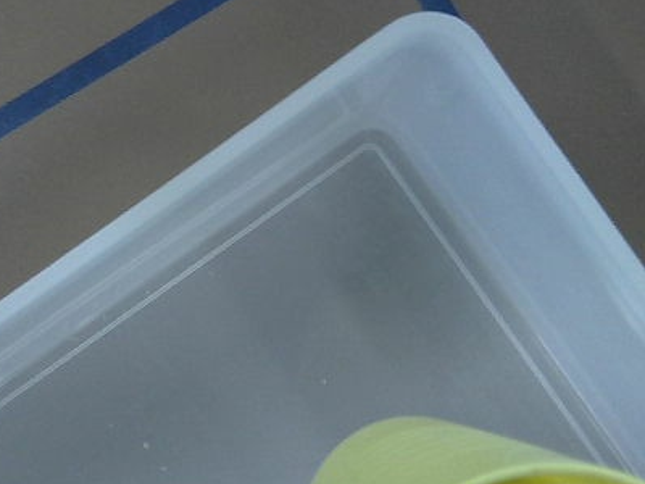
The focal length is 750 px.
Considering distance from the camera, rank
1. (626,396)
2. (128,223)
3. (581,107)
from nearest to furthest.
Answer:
(128,223) < (626,396) < (581,107)

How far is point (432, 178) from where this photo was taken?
0.872 ft

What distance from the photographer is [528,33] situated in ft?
0.892

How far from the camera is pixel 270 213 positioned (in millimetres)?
266

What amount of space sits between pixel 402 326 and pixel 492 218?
0.052m

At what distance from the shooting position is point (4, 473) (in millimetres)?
263

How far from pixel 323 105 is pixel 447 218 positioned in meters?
0.104

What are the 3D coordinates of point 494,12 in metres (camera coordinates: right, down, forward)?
(0.062, -0.083, 0.271)

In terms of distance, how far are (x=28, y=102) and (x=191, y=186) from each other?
130mm

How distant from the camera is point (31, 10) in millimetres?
263

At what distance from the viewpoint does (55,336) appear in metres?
0.262

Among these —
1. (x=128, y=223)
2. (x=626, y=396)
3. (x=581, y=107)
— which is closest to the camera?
(x=128, y=223)

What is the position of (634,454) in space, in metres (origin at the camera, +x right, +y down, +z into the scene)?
(0.106, 0.072, 0.271)

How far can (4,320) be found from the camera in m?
0.163

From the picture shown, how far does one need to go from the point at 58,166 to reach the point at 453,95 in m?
0.147

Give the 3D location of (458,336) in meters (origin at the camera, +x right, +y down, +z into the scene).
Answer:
(0.047, 0.033, 0.270)

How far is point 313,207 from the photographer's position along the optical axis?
26.7 centimetres

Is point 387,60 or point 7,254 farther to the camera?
point 7,254

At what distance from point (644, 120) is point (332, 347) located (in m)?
0.137

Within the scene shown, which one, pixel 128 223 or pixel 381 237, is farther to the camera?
pixel 381 237

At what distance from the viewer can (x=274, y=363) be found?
0.268 metres

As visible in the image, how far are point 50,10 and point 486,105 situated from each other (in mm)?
169
